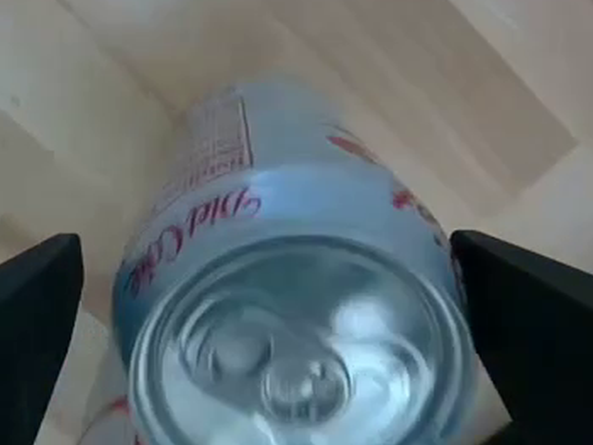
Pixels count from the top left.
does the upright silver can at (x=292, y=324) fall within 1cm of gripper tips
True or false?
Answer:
false
